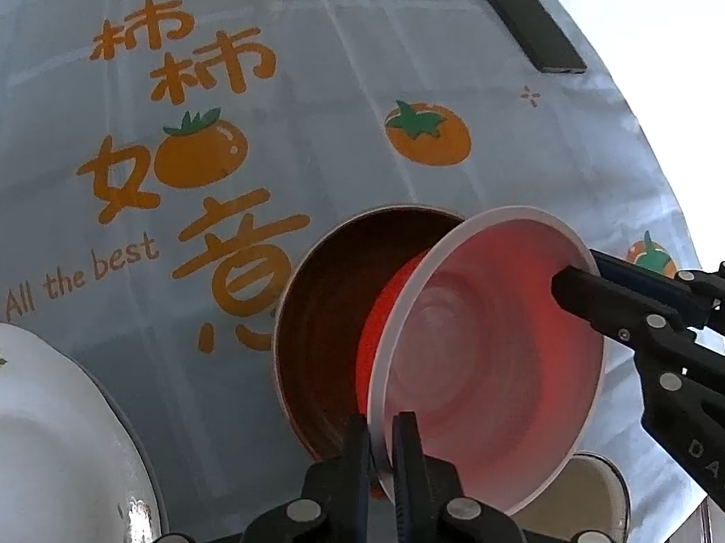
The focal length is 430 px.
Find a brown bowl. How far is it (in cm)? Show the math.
Location: (329, 323)
Edges: (286, 417), (398, 206)
Apparent span = √((398 − 286)² + (417 − 206)²) = 239 px
True span ≈ 10.1 cm
Depth = focal length × true span ÷ apparent span = 430 × 10.1 ÷ 239 = 18.2 cm
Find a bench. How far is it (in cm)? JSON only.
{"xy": [301, 82], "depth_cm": 24.9}
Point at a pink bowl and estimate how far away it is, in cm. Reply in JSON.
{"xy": [496, 366], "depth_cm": 18.4}
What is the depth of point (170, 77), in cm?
22.5
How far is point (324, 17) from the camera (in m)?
0.265
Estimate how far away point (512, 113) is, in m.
0.295
